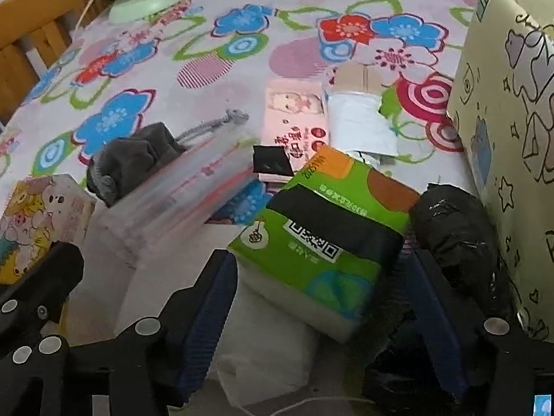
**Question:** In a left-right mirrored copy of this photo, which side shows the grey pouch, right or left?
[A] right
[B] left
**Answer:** [A]

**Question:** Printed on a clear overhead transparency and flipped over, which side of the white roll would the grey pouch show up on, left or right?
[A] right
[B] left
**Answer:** [A]

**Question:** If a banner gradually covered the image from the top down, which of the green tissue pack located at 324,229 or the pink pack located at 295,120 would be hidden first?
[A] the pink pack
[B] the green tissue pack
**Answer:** [A]

